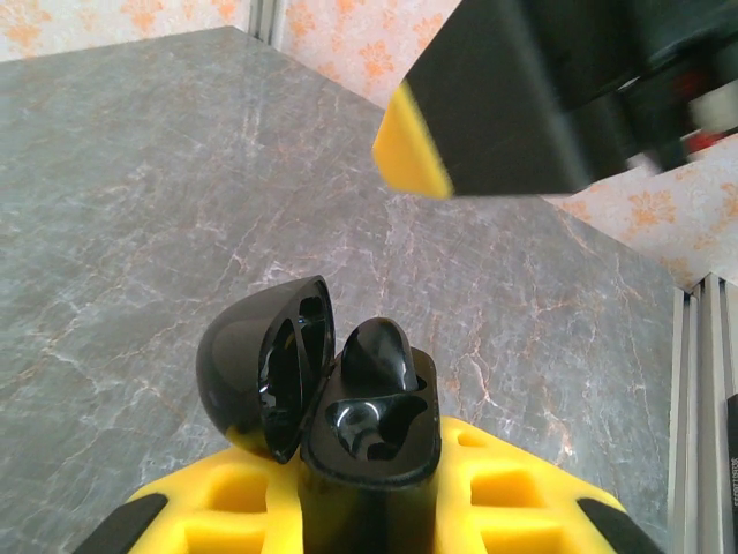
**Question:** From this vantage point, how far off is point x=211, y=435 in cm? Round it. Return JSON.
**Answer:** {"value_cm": 26}

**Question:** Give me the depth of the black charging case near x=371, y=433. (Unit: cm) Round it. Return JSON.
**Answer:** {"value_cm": 7}

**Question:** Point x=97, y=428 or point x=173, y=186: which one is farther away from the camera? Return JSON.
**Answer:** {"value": "point x=173, y=186"}

